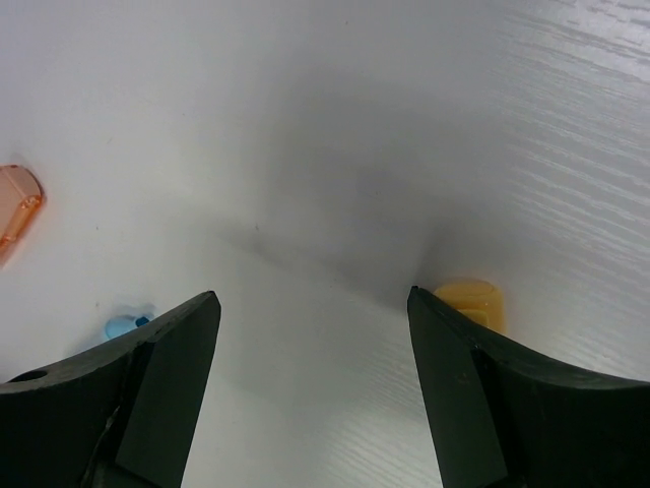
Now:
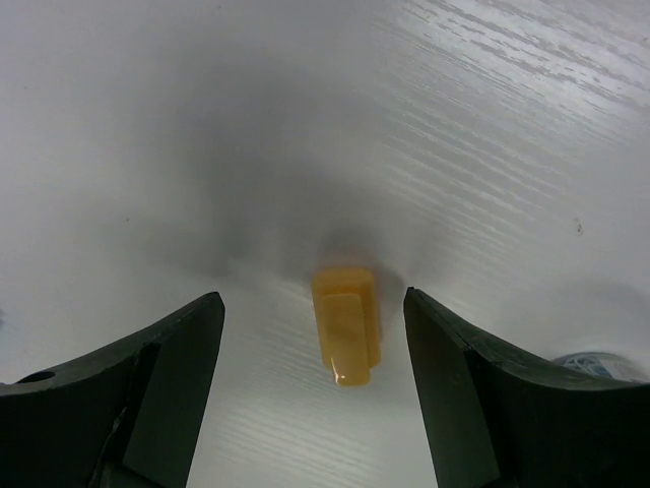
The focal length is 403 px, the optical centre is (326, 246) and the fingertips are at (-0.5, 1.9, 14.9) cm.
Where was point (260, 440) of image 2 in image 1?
[370, 462]
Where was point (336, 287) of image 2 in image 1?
[459, 302]
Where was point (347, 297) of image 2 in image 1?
[473, 314]
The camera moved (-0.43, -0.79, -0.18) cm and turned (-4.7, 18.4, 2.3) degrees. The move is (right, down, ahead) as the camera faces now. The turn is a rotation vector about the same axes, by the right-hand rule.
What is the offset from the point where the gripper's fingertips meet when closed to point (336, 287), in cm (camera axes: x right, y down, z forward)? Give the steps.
Same point in image 1: (459, 302)
Lens distortion: small
With the camera's turn undone = (459, 302) rotated by (4.7, -18.4, -2.3) degrees = (326, 264)
Shift in y = 264 - 287 = -23 px
Pixels from centre = 264 - 246 = 18 px
Depth = (focal length * move down - pixels from centre * move ahead) / shift = (403 * (-0.79) - 18 * (-0.18)) / (-23) = (-318.37 - (-3.24)) / (-23) = -315.13 / (-23) = 13.7 cm
Right of the camera = (x - centre x) * depth / focal length = (336 - 326) * 13.7 / 403 = 0.3 cm
Down from the camera = (y - centre y) * depth / focal length = (287 - 246) * 13.7 / 403 = 1.4 cm
From the fingertips = (right, down, depth) - fingertips = (0.3, 1.4, 13.7) - (-0.5, 1.9, 14.9) = (0.8, -0.5, -1.2) cm
If I closed now, would that point be between the fingertips? maybe
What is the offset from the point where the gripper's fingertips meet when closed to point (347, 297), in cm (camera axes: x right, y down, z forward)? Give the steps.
Same point in image 1: (473, 314)
Lens distortion: small
With the camera's turn undone = (473, 314) rotated by (4.7, -18.4, -2.3) degrees = (339, 274)
Shift in y = 274 - 297 = -23 px
Pixels from centre = 274 - 246 = 28 px
Depth = (focal length * move down - pixels from centre * move ahead) / shift = (403 * (-0.79) - 28 * (-0.18)) / (-23) = (-318.37 - (-5.04)) / (-23) = -313.33 / (-23) = 13.6 cm
Right of the camera = (x - centre x) * depth / focal length = (347 - 326) * 13.6 / 403 = 0.7 cm
Down from the camera = (y - centre y) * depth / focal length = (297 - 246) * 13.6 / 403 = 1.7 cm
From the fingertips = (right, down, depth) - fingertips = (0.7, 1.7, 13.6) - (-0.5, 1.9, 14.9) = (1.2, -0.2, -1.3) cm
If I closed now, would that point be between the fingertips? maybe
